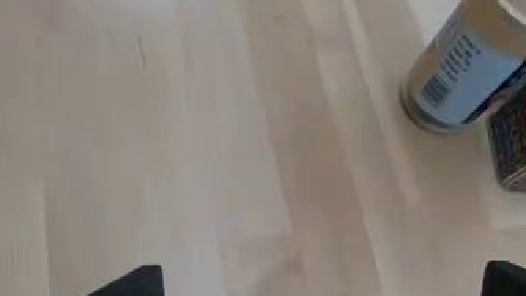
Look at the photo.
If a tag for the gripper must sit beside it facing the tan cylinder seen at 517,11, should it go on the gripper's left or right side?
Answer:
right
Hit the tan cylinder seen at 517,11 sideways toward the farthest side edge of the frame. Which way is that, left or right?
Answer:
left
